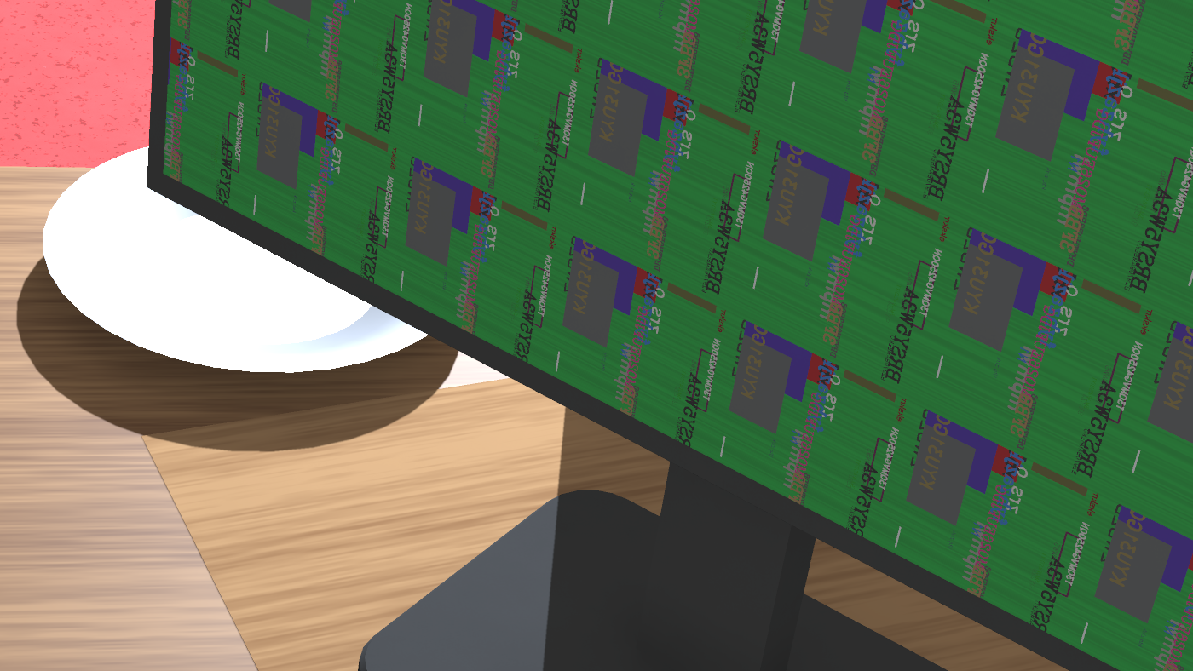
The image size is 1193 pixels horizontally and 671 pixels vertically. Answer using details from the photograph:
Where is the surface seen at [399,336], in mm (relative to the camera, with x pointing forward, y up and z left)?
(1268, -1, 89)

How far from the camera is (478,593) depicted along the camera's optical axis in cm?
113.9

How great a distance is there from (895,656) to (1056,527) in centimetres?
19.2

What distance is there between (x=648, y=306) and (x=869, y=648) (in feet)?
0.658

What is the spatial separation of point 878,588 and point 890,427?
21.8cm

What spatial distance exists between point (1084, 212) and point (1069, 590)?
0.145m

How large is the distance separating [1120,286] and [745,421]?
172 mm

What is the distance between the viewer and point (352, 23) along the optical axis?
3.469 feet

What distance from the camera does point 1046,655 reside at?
99.0 cm

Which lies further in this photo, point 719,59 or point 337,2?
point 337,2

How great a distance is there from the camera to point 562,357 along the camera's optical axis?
3.497 ft

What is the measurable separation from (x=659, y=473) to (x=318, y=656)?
0.654 ft

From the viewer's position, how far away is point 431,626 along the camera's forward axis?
1.118m

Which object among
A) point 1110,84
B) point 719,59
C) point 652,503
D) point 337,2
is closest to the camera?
point 1110,84

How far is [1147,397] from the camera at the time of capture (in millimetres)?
919

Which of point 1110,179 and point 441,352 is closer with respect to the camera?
point 1110,179

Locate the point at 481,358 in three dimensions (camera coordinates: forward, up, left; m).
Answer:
(1.092, -0.009, 0.045)

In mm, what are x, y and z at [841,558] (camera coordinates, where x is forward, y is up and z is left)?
(1205, -96, -105)

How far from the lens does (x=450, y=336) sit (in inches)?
43.20

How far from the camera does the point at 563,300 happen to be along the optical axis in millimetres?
1053

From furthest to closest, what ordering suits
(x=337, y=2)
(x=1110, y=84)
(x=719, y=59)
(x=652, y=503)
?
(x=652, y=503) > (x=337, y=2) > (x=719, y=59) > (x=1110, y=84)

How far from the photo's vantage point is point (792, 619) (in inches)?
43.10

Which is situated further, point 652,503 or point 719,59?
point 652,503
